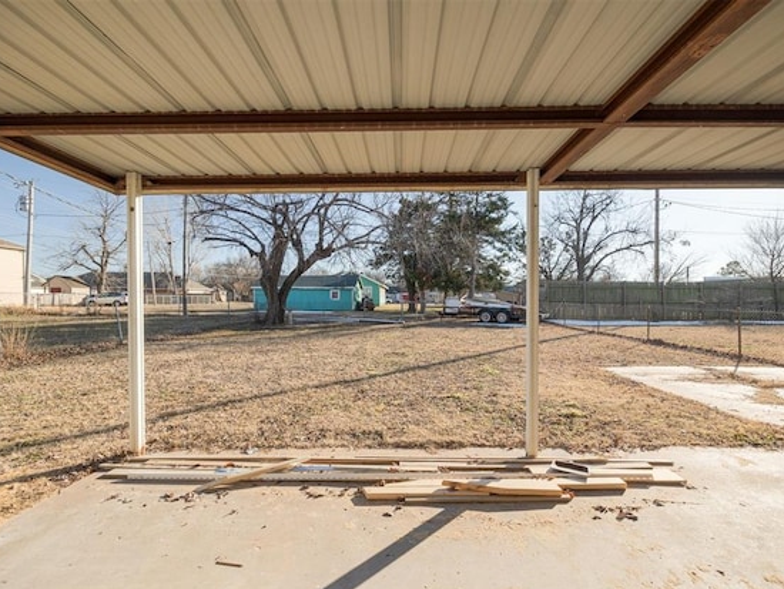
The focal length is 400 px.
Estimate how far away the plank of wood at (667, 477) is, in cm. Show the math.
Endpoints: (652, 476), (685, 479)
True size ≈ 25.1 cm
Size in the image = √((685 - 652)² + (479 - 476)²) = 33 px
Distance = focal length · true size / size in the image = 400 · 25.1 / 33 = 304.2 cm
